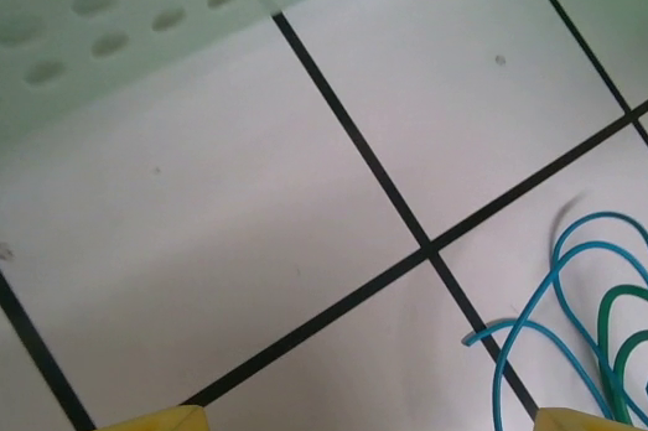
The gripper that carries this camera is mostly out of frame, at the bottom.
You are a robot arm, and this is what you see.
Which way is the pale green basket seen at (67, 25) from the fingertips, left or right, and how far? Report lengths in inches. 2.4 in to the left, approximately.
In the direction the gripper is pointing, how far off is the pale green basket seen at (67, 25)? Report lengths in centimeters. Looks like 3.7 cm.
